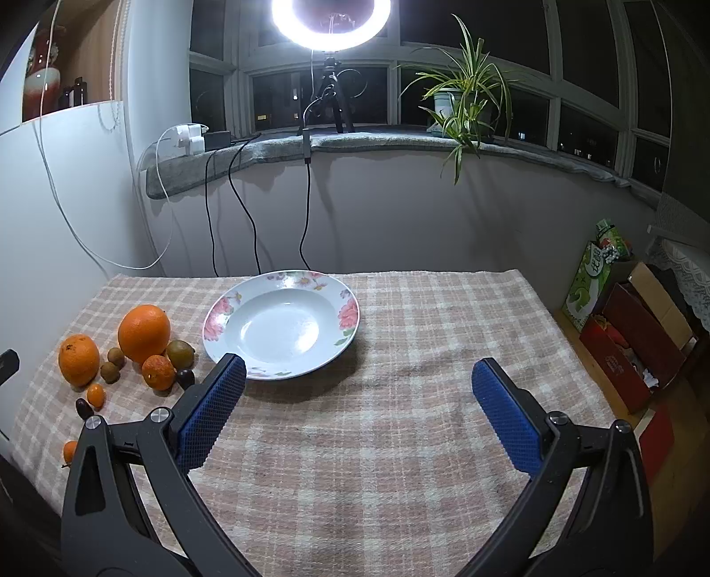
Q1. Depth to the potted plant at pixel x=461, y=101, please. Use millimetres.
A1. 360 mm

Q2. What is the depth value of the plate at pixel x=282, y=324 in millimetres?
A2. 315 mm

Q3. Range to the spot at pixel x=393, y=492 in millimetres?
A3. 156 mm

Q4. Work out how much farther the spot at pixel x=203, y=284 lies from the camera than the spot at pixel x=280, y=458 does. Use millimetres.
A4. 217 mm

